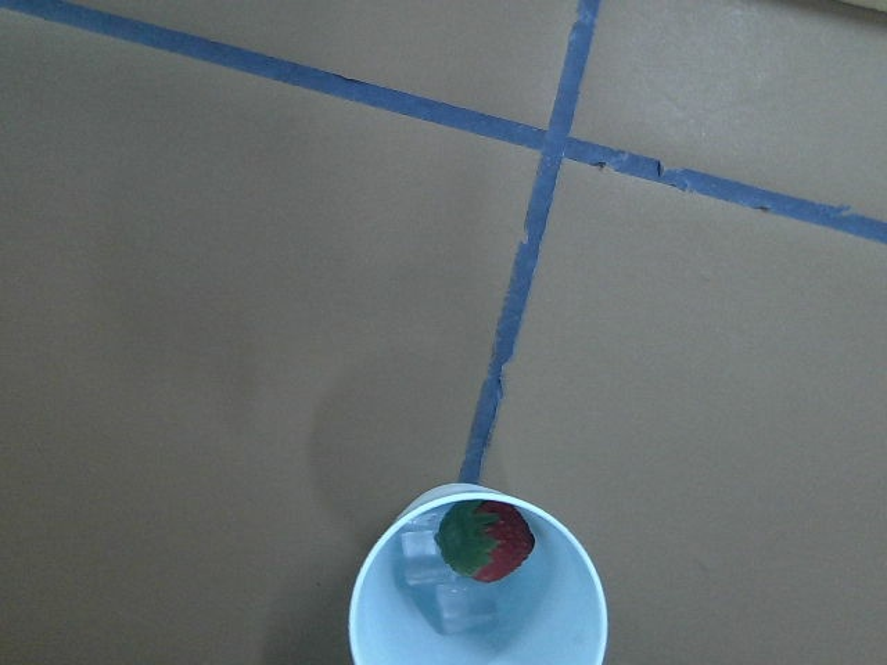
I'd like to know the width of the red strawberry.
About 1.4 inches.

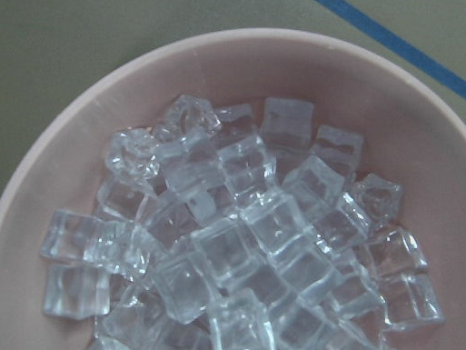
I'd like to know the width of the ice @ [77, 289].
About 1.1 inches.

